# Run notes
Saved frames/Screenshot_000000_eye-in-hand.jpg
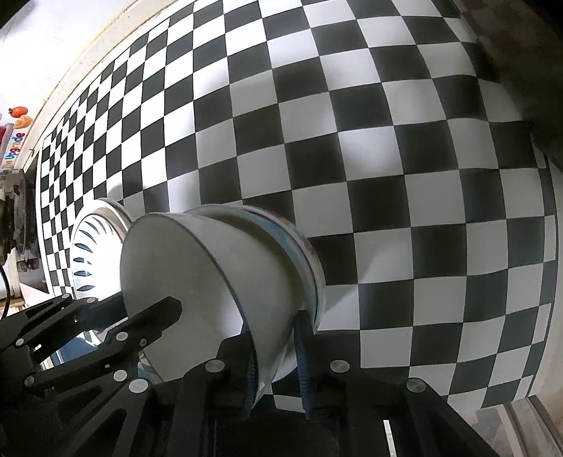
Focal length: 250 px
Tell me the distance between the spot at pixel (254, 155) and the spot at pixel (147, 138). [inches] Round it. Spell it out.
five inches
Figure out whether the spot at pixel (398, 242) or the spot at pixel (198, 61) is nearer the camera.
the spot at pixel (398, 242)
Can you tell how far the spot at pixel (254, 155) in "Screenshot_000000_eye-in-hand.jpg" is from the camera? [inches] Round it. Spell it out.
eight inches
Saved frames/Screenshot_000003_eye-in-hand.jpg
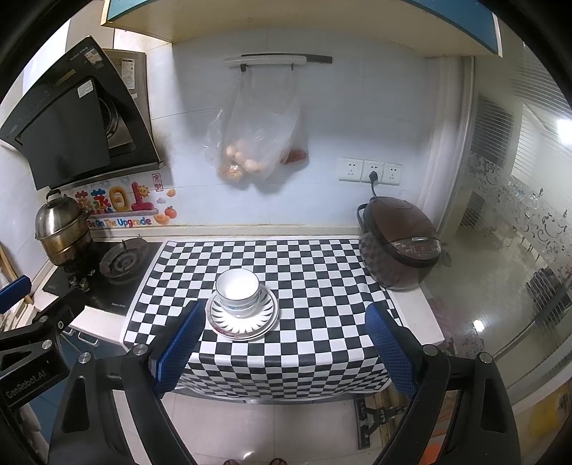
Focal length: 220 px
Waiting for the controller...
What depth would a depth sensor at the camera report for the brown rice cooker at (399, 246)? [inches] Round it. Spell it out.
twenty-one inches
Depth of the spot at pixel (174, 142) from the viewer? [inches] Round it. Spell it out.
twenty-six inches
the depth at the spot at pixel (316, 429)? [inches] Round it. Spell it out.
thirty-two inches
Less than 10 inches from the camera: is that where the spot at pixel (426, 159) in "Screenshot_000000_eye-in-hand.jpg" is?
yes
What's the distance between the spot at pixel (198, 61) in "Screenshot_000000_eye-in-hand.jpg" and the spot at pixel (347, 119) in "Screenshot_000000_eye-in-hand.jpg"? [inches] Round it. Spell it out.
six inches
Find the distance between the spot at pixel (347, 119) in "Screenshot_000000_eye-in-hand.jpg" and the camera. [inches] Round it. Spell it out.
seven inches
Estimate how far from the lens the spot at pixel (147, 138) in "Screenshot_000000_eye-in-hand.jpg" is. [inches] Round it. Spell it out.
nine inches
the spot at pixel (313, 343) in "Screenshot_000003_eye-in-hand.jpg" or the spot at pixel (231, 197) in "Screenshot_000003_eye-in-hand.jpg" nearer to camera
the spot at pixel (313, 343) in "Screenshot_000003_eye-in-hand.jpg"
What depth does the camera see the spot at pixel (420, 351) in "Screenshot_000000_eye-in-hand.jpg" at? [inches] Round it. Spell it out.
six inches
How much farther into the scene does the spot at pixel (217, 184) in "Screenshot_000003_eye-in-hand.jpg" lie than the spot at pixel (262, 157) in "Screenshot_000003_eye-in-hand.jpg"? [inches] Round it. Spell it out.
five inches
